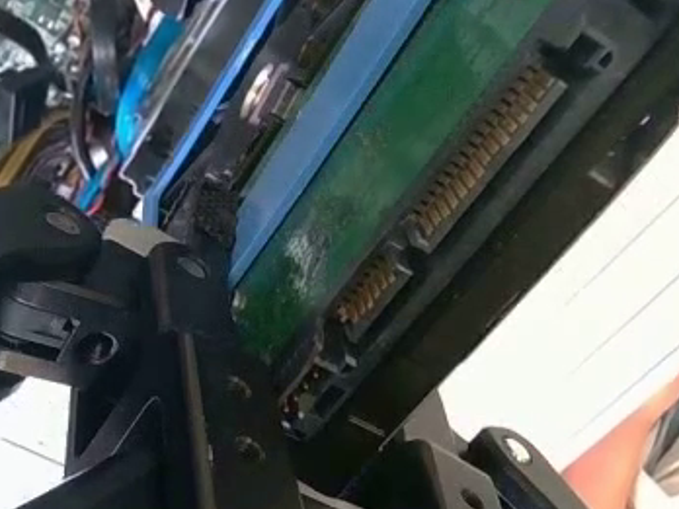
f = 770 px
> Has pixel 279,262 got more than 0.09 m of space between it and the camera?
yes
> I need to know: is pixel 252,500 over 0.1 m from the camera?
no
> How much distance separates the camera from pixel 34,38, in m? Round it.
0.22
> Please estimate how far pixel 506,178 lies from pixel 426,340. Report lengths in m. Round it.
0.02
